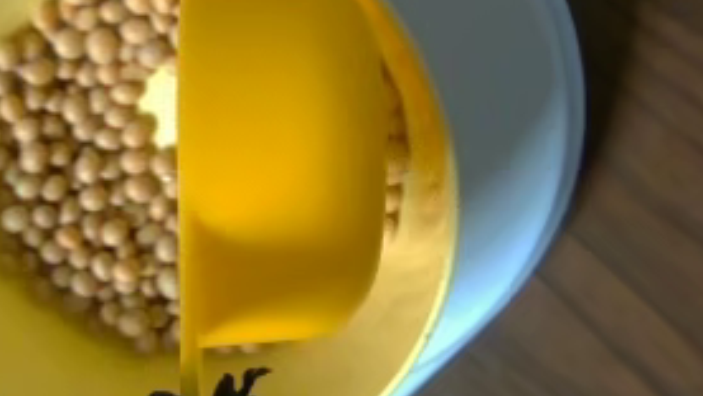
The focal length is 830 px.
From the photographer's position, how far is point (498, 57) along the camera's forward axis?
179 mm

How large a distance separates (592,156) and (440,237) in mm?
87

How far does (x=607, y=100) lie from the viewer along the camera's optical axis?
22.0cm

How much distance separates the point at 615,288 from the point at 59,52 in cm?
15.3

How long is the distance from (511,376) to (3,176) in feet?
0.483

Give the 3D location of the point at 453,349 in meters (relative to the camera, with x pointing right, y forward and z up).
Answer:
(0.023, 0.209, -0.036)

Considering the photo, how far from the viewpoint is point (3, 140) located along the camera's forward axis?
17.8 centimetres

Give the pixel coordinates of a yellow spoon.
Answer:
(277,158)

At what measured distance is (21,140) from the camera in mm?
179

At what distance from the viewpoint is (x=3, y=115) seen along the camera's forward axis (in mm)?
176

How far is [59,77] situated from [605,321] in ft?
0.505

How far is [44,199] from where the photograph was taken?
184mm

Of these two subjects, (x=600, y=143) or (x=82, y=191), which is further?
(x=600, y=143)

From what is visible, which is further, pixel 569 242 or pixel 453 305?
pixel 569 242

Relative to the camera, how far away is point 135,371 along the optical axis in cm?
18.8

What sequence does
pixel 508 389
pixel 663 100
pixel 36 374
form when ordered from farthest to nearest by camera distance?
pixel 508 389
pixel 663 100
pixel 36 374

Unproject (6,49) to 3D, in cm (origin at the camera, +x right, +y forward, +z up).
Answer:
(-7.5, 17.0, 3.3)

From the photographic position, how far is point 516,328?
0.780 ft
